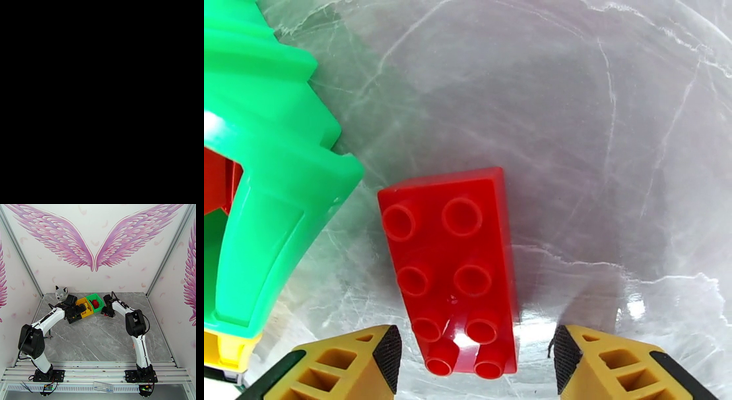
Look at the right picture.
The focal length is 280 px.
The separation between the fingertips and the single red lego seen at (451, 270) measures 4 centimeters.
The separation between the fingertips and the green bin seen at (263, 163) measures 9 centimeters.
